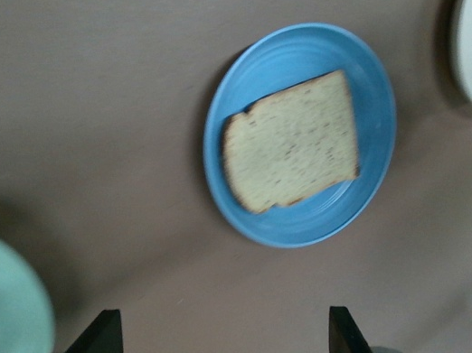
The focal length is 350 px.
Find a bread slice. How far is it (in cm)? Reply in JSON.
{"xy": [289, 147], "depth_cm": 31.0}
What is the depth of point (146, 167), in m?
0.280
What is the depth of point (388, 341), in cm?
48.4
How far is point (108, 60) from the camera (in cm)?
24.9
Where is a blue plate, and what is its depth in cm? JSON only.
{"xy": [296, 53], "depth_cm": 30.1}
